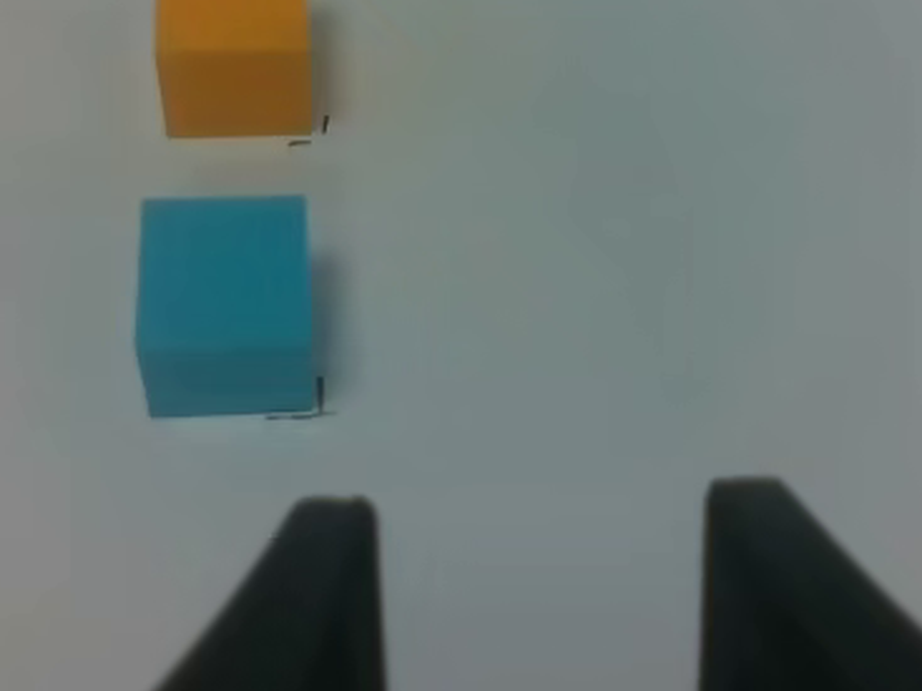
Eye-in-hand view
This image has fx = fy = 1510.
Query: Fingertips to the orange block at column 234, row 31, what's the distance (millimetres)?
Result: 295 mm
Query: Give the distance from the end effector fingertips to the blue block at column 224, row 302. [millimetres]
Result: 244 mm
